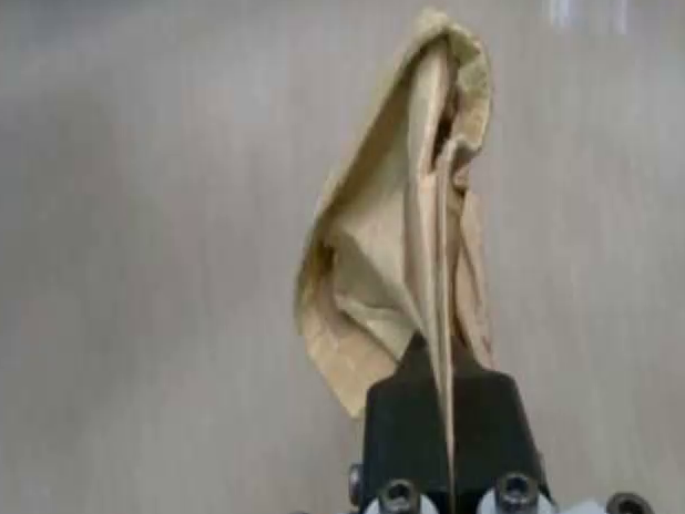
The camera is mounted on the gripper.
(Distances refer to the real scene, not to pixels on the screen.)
What is the Euclidean distance between pixel (186, 468) and pixel (571, 437)? Roughly is fine. Tell me briefly.

Looks like 230 millimeters.

Tell me how far into the scene pixel (120, 309) sits, measured from the camera. Roughly is fine. Tell me briefly.

433 millimeters.

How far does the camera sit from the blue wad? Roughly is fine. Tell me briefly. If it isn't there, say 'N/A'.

N/A

At which pixel can you see a tan paper wad, and how far away, in millimeters? If it isn't there, say 'N/A'.

(405, 253), 163 millimeters

